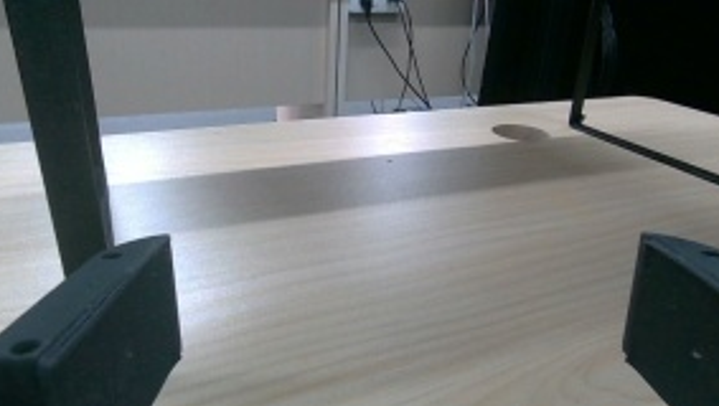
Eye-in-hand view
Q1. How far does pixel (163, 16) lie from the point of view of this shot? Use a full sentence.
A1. Pixel (163, 16) appears at a camera distance of 1.25 m.

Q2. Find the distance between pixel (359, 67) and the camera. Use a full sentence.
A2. As far as I can tell, pixel (359, 67) is 1.51 m from the camera.

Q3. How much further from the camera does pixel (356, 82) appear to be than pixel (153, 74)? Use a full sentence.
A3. Pixel (356, 82) is farther from the camera than pixel (153, 74) by 0.22 m.

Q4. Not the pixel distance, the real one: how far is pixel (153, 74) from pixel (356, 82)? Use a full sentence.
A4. A string stretched from pixel (153, 74) to pixel (356, 82) would measure 0.53 m.

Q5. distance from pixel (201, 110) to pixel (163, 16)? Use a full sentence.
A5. Going straight from pixel (201, 110) to pixel (163, 16) covers 0.24 m.

